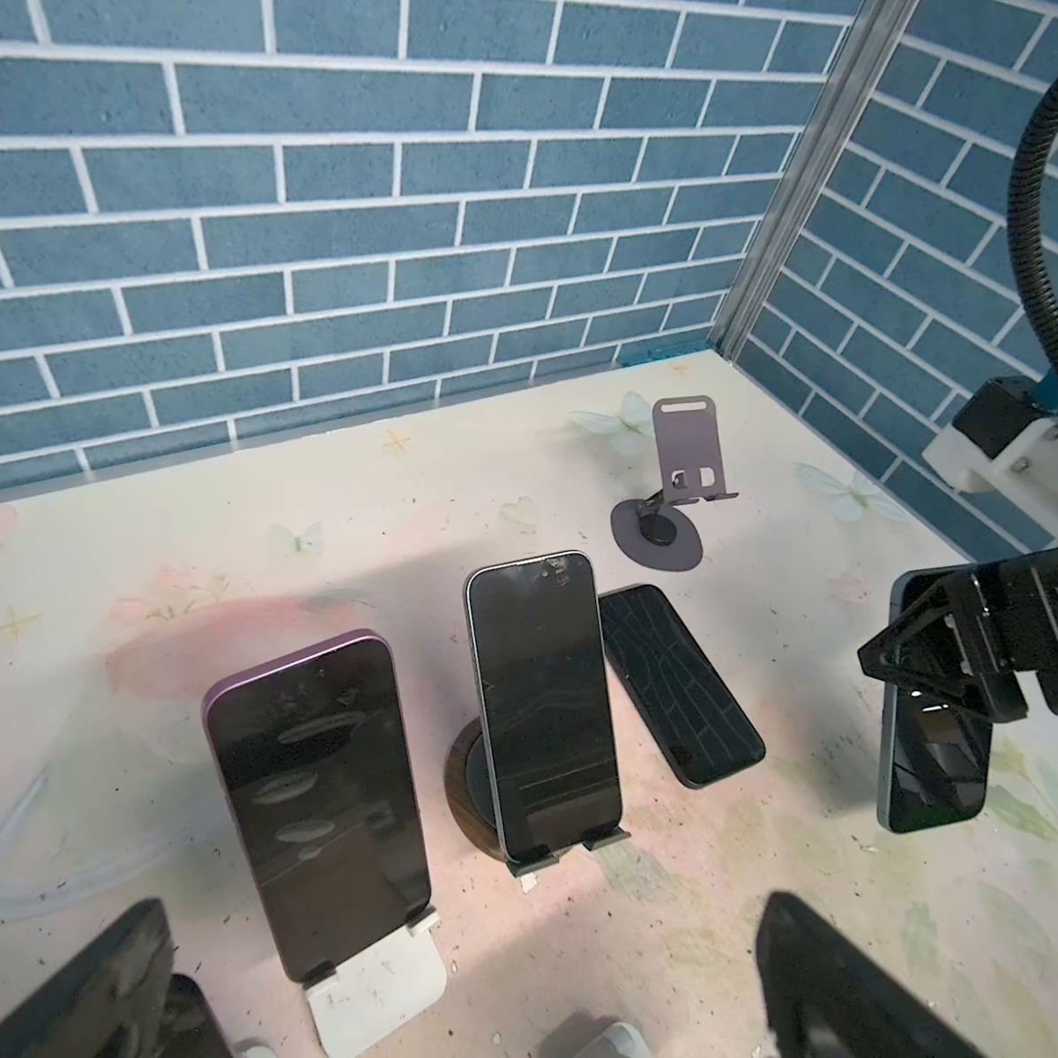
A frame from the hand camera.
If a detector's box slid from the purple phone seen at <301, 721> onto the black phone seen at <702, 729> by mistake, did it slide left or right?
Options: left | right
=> right
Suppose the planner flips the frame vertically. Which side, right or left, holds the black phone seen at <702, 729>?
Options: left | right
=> right
